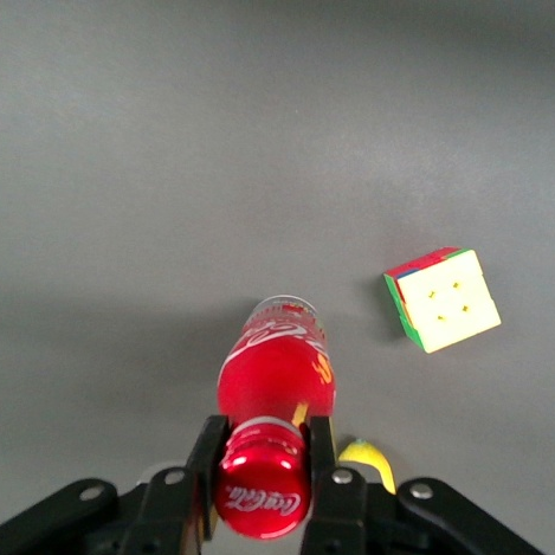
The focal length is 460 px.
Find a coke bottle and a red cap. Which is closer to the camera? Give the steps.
Coke bottle: at (277, 375), depth ≈ 18.1 cm
Red cap: at (264, 473), depth ≈ 12.7 cm
Compare the depths: 12.7 < 18.1
Closer: red cap
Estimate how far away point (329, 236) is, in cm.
36.5
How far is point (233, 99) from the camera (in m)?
0.35
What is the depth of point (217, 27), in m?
0.35
